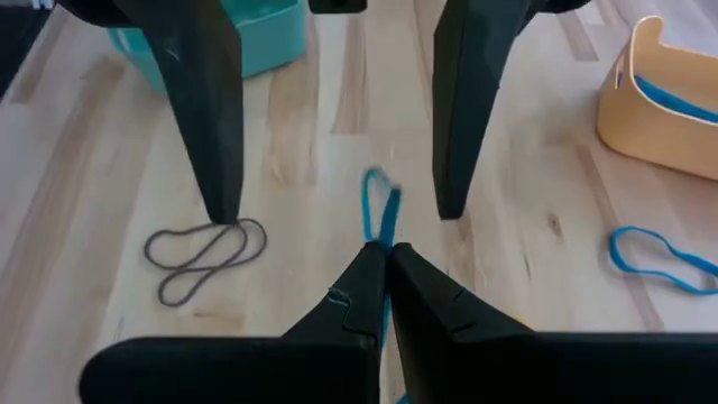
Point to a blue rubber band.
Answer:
(377, 208)

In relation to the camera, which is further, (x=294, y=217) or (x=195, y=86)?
(x=294, y=217)

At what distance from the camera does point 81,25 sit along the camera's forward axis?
361 millimetres

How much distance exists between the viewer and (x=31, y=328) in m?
0.225

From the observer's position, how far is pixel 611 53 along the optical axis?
34.5 cm

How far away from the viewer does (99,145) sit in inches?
11.46

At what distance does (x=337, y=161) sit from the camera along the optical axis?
11.25 inches

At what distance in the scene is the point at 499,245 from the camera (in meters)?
0.253

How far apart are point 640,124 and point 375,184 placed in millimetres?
193

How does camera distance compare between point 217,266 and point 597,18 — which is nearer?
point 217,266

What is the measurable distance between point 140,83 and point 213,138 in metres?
0.294

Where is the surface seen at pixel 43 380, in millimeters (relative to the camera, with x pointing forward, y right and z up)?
(212, -184, -106)

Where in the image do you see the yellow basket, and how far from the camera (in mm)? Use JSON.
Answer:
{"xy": [673, 95], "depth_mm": 307}

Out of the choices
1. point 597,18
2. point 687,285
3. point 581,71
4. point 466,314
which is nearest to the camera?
point 466,314

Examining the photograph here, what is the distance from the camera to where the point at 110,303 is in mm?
233

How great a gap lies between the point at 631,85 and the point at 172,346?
0.310m

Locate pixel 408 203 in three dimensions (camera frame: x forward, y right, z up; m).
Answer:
(0.268, 0.037, -0.003)

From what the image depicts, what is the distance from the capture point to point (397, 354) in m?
0.220

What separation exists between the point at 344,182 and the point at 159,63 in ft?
0.633
